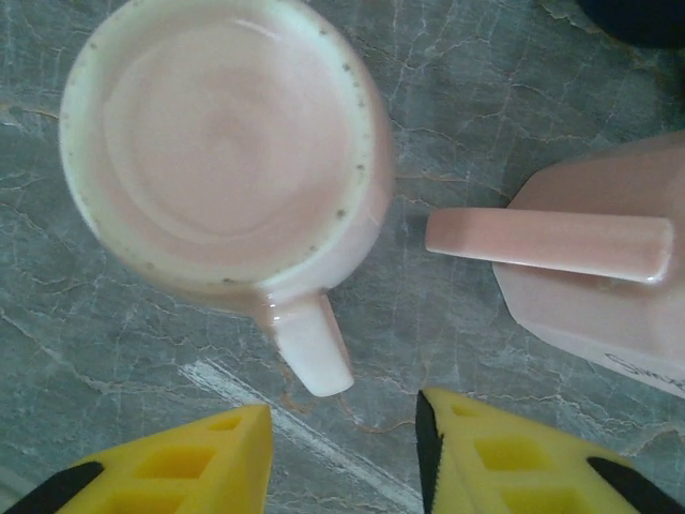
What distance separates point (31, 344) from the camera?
0.560 feet

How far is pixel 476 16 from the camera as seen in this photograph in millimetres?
173

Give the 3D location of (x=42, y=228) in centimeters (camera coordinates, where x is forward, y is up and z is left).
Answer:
(16.8, 1.2, 11.9)

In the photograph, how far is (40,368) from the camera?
6.75 inches

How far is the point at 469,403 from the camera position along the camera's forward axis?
0.09 m

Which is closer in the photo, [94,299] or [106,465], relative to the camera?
[106,465]

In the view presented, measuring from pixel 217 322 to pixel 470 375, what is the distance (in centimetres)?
11.0

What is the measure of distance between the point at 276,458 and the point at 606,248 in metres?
0.15

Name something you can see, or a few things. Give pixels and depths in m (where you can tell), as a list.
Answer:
- pale pink mug (219, 140)
- faceted pink mug (599, 258): 0.102 m

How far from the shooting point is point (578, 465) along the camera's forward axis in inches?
2.39

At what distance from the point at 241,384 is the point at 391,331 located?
0.220 feet

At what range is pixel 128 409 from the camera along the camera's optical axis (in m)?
0.17

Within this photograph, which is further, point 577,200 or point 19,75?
point 19,75

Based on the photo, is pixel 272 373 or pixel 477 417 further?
pixel 272 373

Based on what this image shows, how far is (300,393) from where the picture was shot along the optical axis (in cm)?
17.8

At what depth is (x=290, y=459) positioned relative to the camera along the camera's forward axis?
0.18 m

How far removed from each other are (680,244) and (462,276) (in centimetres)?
9.0

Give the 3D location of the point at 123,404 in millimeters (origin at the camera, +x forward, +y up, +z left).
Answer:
(174, -61, 89)
